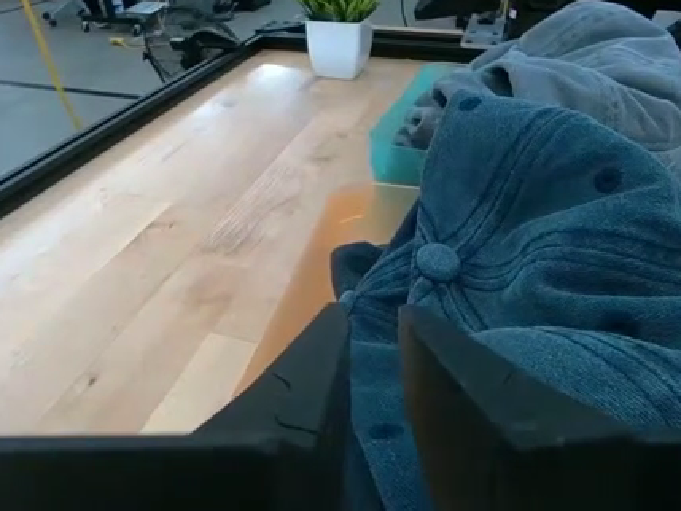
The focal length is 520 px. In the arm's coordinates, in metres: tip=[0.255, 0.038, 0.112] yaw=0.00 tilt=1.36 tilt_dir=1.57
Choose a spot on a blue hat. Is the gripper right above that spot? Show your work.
Blue hat: pixel (554, 249)
Where the gripper would land: (356, 483)
Gap right in the image ≈ 0.067 m
Gap up in the image ≈ 0.057 m
Image right, in the arm's axes = (cos(yaw), sin(yaw)) = (cos(0.00), sin(0.00)) = (1.000, 0.000)
Image up, in the arm's axes = (-sin(yaw), cos(yaw)) = (0.000, 1.000)
Move = gap right × image right + gap up × image up = 0.067 × (1.000, 0.000) + 0.057 × (0.000, 1.000) = (0.067, 0.057) m
Target = tip + move = (0.255, 0.038) + (0.067, 0.057) = (0.322, 0.095) m
Length of the move = √(0.067² + 0.057²) = 0.088 m
Lined up (within 0.02 m)? 0.088 ≥ 0.02, so no
